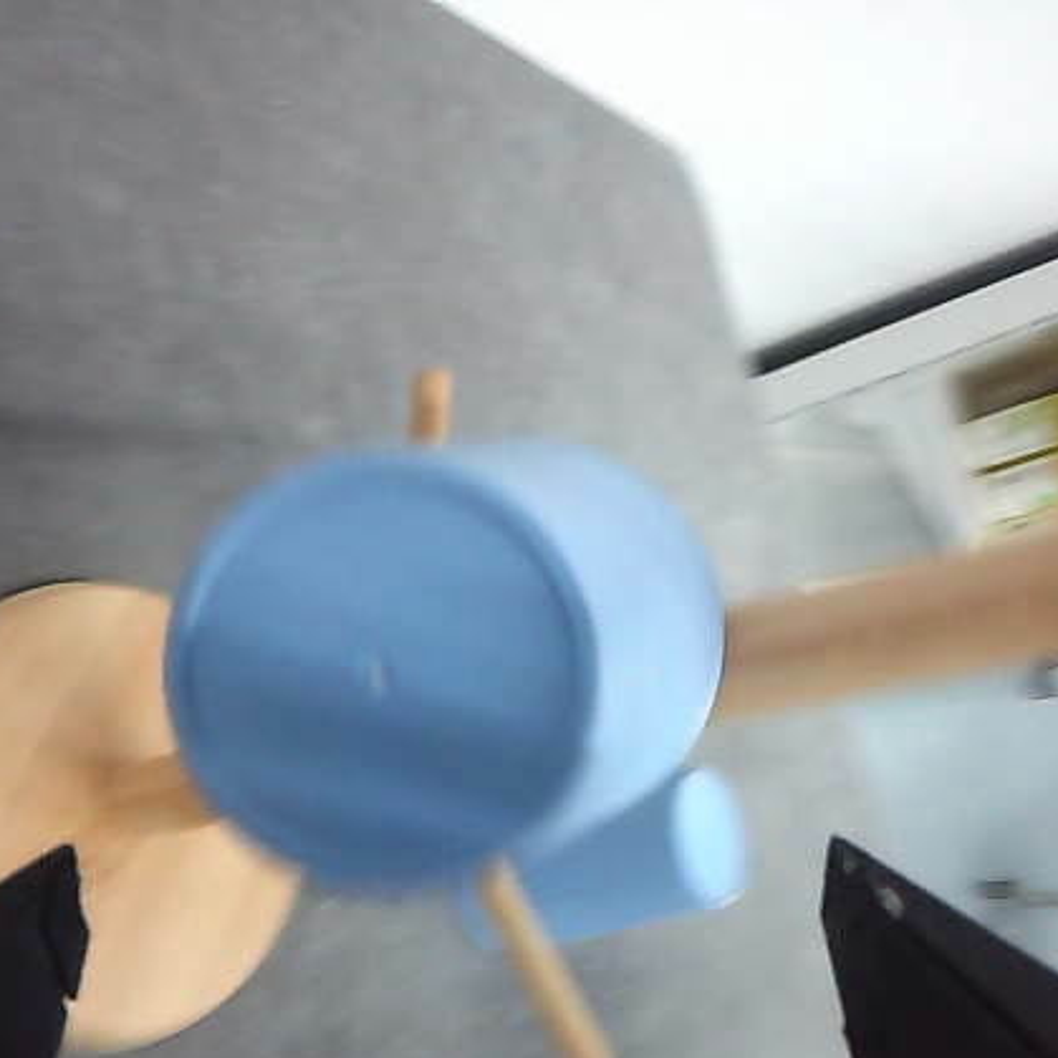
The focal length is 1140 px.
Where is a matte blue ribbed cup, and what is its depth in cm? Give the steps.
Location: (453, 650)
Endpoints: (431, 449), (458, 875)
Size in the image = √((458 - 431)² + (875 - 449)²) = 427 px
True size ≈ 5.4 cm
Distance from the camera = focal length × true size / size in the image = 1140 × 5.4 / 427 = 14.4 cm
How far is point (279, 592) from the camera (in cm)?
14.8
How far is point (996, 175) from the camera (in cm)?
119.9
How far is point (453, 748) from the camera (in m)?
0.14
